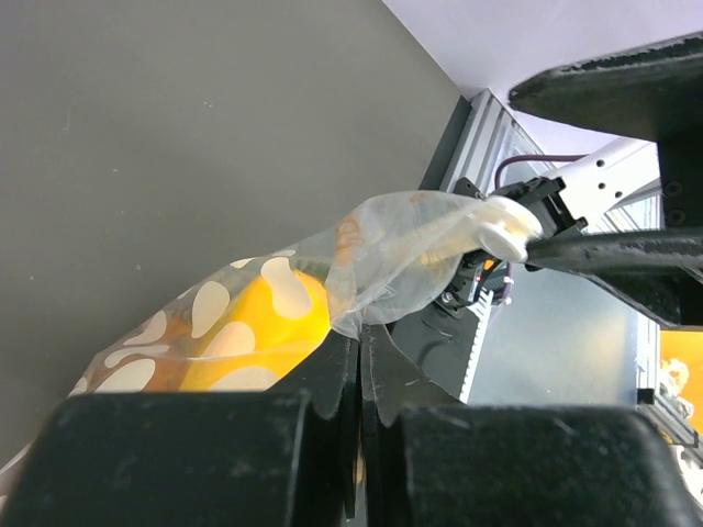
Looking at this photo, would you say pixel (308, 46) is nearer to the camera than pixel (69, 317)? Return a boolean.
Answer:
false
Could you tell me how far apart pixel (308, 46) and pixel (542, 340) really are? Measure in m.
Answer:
0.50
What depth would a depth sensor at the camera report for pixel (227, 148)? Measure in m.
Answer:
0.40
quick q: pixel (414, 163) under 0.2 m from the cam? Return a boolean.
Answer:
false
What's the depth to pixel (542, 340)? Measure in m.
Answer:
0.61
